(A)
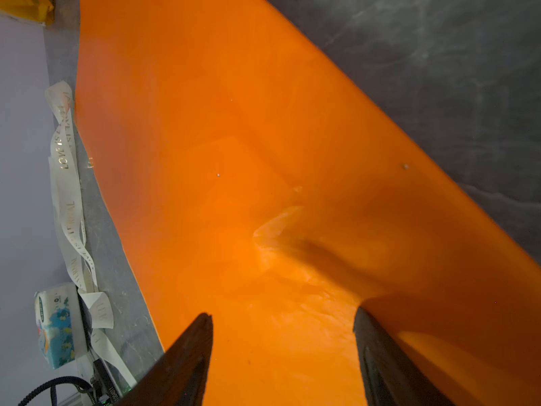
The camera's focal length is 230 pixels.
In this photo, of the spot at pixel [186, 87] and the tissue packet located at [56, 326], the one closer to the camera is the spot at pixel [186, 87].
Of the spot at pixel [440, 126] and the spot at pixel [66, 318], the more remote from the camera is the spot at pixel [66, 318].
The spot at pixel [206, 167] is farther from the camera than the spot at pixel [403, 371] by 0.069 meters.
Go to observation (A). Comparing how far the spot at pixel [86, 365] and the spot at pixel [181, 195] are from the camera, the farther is the spot at pixel [86, 365].
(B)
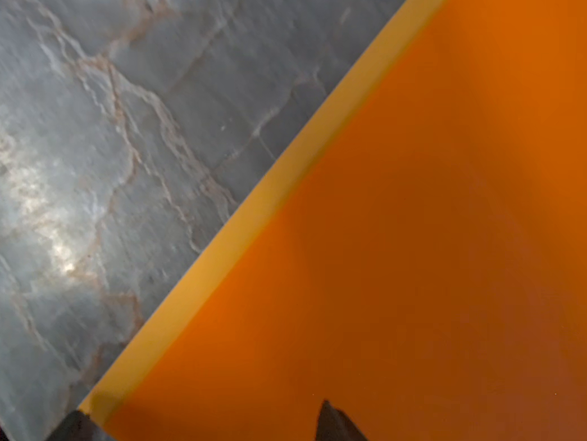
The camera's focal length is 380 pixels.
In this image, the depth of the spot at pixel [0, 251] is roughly 0.080 meters.
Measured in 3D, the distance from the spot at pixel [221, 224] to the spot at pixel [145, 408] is 0.050 meters.
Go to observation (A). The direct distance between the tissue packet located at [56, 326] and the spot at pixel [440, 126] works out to 0.671 meters.
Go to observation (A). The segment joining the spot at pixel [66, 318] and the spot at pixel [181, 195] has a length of 0.530 meters.
